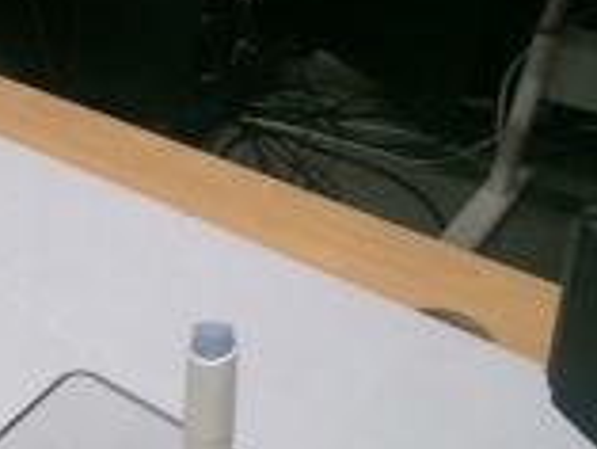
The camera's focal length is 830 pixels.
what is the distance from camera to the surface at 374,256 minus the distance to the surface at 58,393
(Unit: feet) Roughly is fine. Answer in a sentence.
Behind the surface at 58,393, at a greater camera distance, sits the surface at 374,256, by 1 foot.
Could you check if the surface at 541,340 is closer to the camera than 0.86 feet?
no
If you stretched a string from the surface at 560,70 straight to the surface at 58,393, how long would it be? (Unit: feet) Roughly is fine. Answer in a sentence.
The 3D distance between the surface at 560,70 and the surface at 58,393 comes to 5 feet.
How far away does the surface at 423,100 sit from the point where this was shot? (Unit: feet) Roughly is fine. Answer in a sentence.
From where the picture was taken, the surface at 423,100 is about 7 feet away.
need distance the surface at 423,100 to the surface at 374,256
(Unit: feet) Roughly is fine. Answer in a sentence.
The 3D distance between the surface at 423,100 and the surface at 374,256 comes to 5 feet.
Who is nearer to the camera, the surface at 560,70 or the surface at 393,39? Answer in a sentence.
Comparing the surface at 560,70 with the surface at 393,39, the nearer to the camera is the surface at 560,70.
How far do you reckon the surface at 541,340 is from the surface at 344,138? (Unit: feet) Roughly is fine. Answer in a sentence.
The vector from the surface at 541,340 to the surface at 344,138 has a length of 5 feet.
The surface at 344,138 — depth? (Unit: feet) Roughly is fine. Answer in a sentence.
The surface at 344,138 appears at a camera distance of 7 feet.
